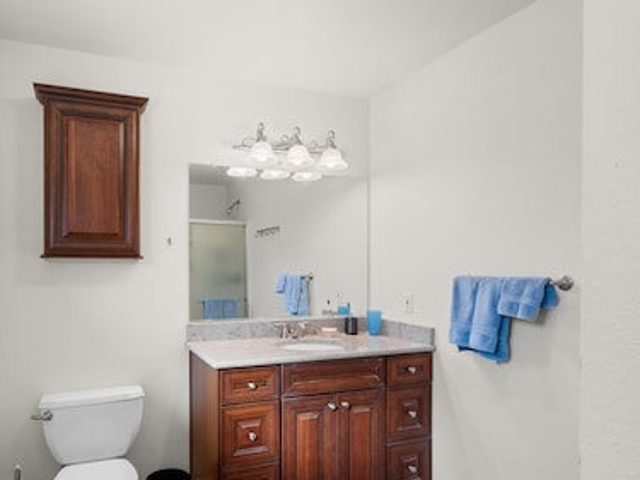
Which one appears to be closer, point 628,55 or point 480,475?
point 628,55

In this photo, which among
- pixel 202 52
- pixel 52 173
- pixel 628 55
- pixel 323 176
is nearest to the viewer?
pixel 628 55

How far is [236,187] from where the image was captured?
104 inches

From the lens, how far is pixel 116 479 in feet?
5.34

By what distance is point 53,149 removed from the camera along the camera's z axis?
6.53ft

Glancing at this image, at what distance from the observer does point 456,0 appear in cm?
219

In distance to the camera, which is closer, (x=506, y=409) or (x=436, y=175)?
(x=506, y=409)

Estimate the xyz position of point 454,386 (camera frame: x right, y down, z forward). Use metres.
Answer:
(0.69, 0.81, 2.50)

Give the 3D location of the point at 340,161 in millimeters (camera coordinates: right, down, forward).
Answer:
(90, -476, 2833)

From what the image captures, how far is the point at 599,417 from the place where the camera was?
65 centimetres

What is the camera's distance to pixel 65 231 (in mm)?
1992

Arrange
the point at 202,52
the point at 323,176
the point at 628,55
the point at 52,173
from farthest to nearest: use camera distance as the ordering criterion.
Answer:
1. the point at 323,176
2. the point at 202,52
3. the point at 52,173
4. the point at 628,55

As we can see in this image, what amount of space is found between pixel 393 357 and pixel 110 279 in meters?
1.61

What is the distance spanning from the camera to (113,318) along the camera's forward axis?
2171 mm

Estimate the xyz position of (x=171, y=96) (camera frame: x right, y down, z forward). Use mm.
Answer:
(-873, -822, 2447)

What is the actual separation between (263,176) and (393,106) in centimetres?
94

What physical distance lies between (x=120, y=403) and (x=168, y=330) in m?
0.49

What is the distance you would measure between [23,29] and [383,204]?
2.26m

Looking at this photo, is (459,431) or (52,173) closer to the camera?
(52,173)

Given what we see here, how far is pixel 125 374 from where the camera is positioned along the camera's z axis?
2175 millimetres

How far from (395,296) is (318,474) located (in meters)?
1.19

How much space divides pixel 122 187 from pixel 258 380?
1.22 m

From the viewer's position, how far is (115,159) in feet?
7.01
